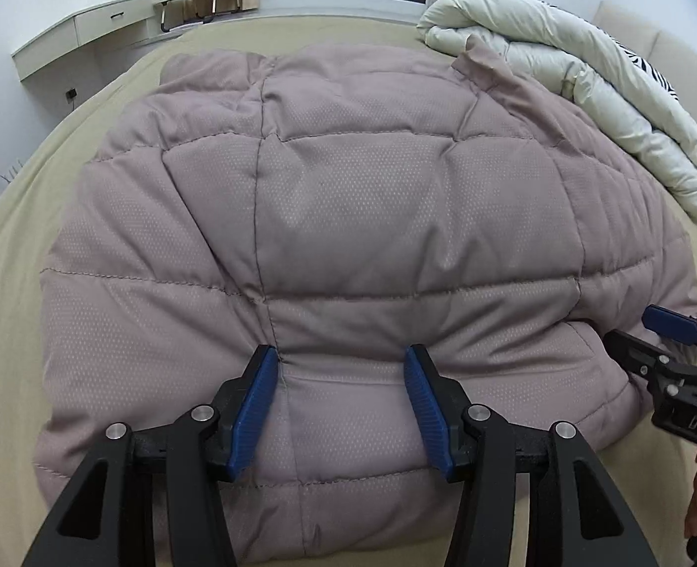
Camera distance of pixel (417, 215), in centimetres? A rough figure will do. Write numbers in words.
Eleven centimetres.
Verify: pixel (232, 452) has smaller depth from the camera than pixel (153, 298). Answer yes or no.
Yes.
dist pixel (491, 210) to pixel (488, 230), in centimetres? A rough figure will do. Write numbers in words.
One centimetre.
Is pixel (488, 230) more than 19 centimetres from where the picture was taken? Answer yes or no.
No.
Which is nearest the camera out of pixel (491, 210) and pixel (348, 507)?
Pixel (348, 507).
Find the distance between pixel (548, 83) and the camera. Use centimetres. A rough figure will do. Write numbers in words.
Forty-nine centimetres.
Can you measure pixel (548, 83) to pixel (348, 507), in centimetres? A rough figure will do. Write numbers in words.
Eighty-two centimetres.
